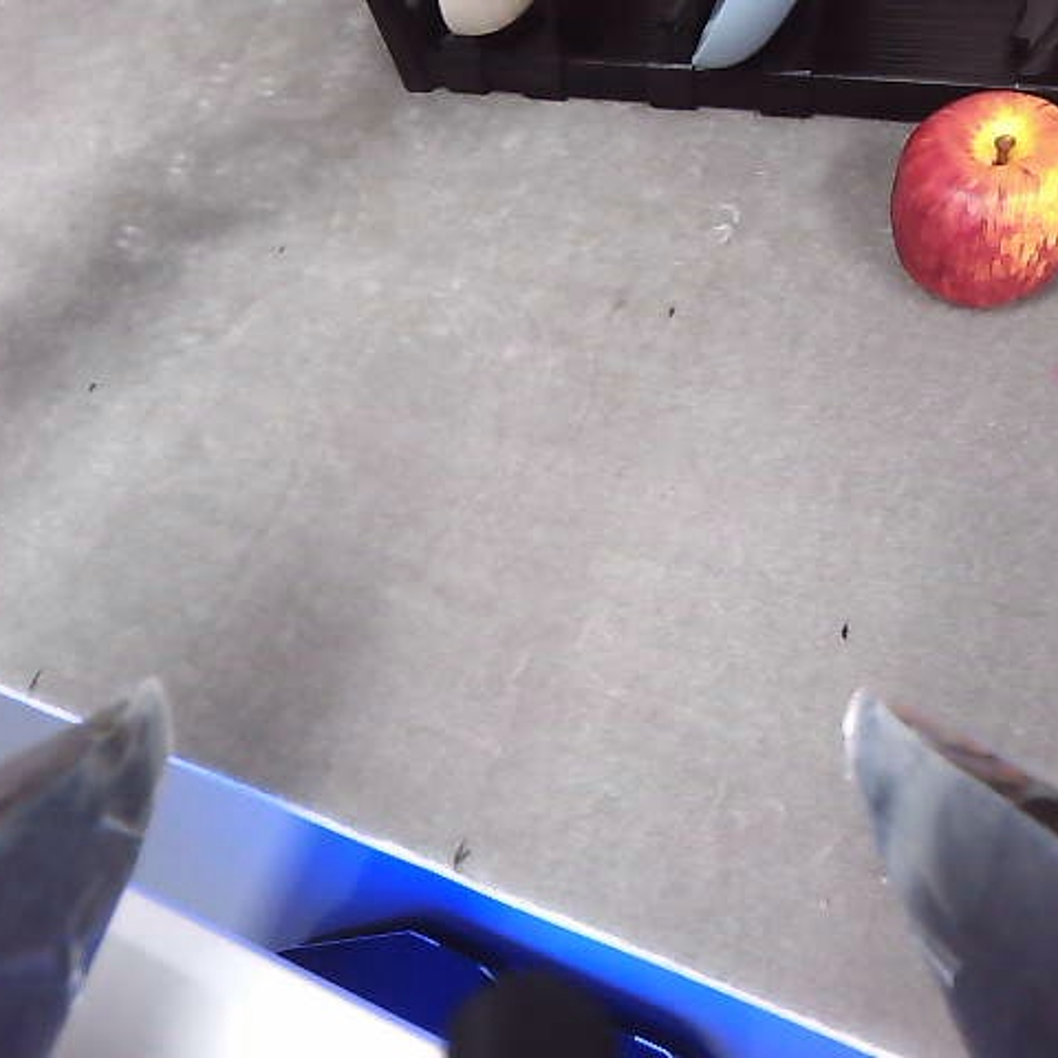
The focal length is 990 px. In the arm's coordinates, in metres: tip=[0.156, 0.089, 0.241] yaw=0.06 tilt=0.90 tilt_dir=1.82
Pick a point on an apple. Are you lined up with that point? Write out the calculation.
Apple: at (997, 197)
Going straight down, the gripper lands at: (671, 934)
Error right in the image ≈ 0.136 m
Error up in the image ≈ 0.229 m
Image right, in the arm's axes = (cos(yaw), sin(yaw)) = (cos(0.06), sin(0.06)) = (0.998, 0.060)
Image up, in the arm's axes = (-sin(yaw), cos(yaw)) = (-0.060, 0.998)
Move = error right · image right + error up · image up = 0.136 · (0.998, 0.060) + 0.229 · (-0.060, 0.998) = (0.122, 0.237) m
Target = tip + move = (0.156, 0.089) + (0.122, 0.237) = (0.278, 0.326) m
Distance to move = √(0.122² + 0.237²) = 0.267 m
Lined up (within 0.02 m)? 0.267 ≥ 0.02, so no
